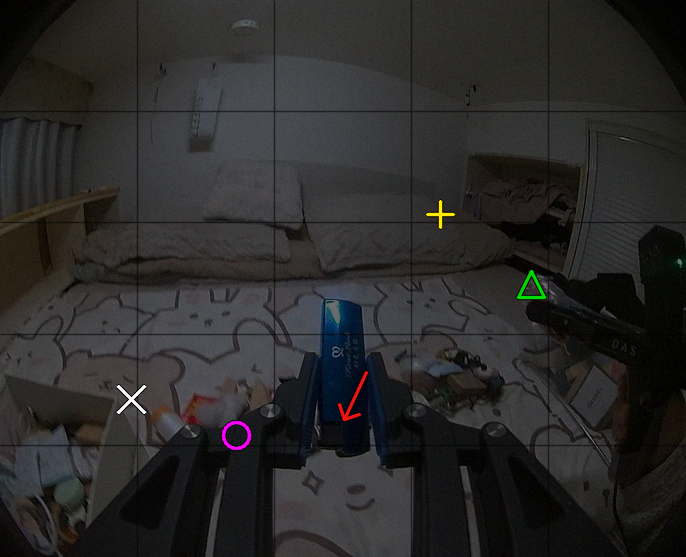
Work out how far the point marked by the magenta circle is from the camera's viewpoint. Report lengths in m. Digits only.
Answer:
0.066
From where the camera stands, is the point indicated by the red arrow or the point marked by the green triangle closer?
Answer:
point indicated by the red arrow
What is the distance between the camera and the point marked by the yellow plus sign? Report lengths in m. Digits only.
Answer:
1.141
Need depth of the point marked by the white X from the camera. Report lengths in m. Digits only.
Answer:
0.318
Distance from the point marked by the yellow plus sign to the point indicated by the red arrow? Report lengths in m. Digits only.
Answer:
1.221
